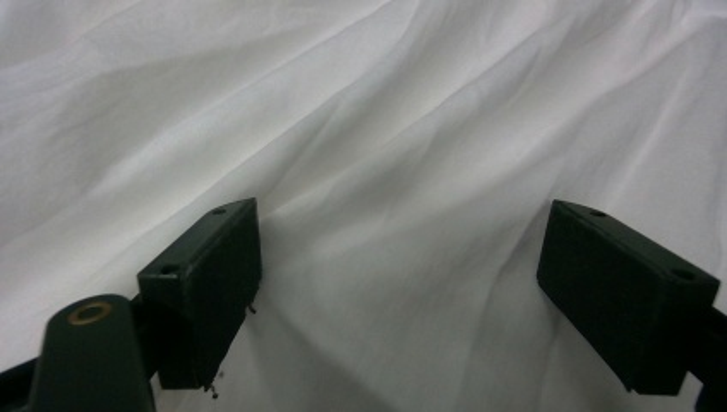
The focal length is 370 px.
What distance is there between the spot at (211,43) and the spot at (283,272) in cm?
=> My estimate is 10.8 cm.
Not the pixel distance, the real one: how far is the spot at (194,294) from the spot at (455,263) in cm?
=> That's roughly 9.3 cm.
Estimate depth: the spot at (455,263). I need it in cm.
=> It's roughly 13.5 cm from the lens.
So how far away from us is the spot at (194,294) in this picture in cm?
=> 6.8 cm from the camera.
The spot at (211,43) farther than the spot at (283,272) by in cm?
=> Estimated 4.4 cm.
Could you check if the spot at (426,232) is closer to the camera than 32 cm?
=> Yes
